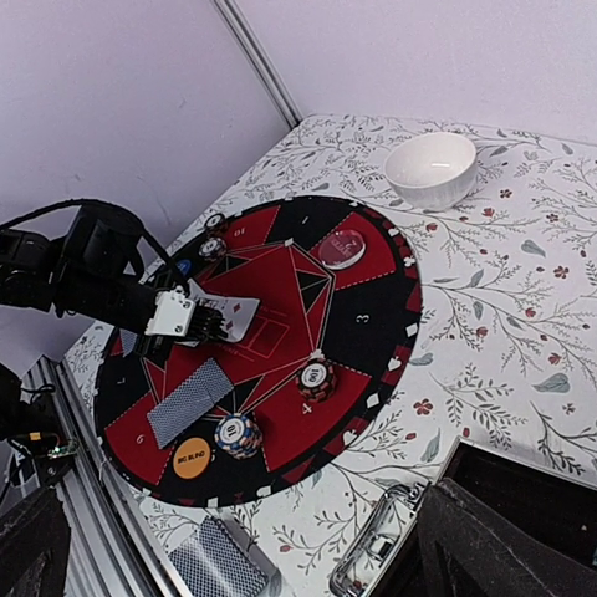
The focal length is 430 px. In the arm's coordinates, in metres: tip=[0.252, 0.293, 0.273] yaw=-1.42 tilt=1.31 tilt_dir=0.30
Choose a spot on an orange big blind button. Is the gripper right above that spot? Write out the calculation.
Orange big blind button: pixel (193, 454)
Going straight down, the gripper lands at: (414, 585)
Offset right in the picture: about -0.203 m
Offset up in the picture: about 0.174 m
Picture right, in the arm's axes = (cos(yaw), sin(yaw)) = (cos(-1.42), sin(-1.42)) = (0.150, -0.989)
Picture up, in the arm's axes = (-sin(yaw), cos(yaw)) = (0.989, 0.150)
Move = offset right * picture right + offset up * picture up = -0.203 * (0.150, -0.989) + 0.174 * (0.989, 0.150) = (0.142, 0.227) m
Target = tip + move = (0.252, 0.293) + (0.142, 0.227) = (0.394, 0.520) m
Length of the move = sqrt(0.142^2 + 0.227^2) = 0.268 m
Lined up (within 0.02 m)? 0.268 >= 0.02, so no
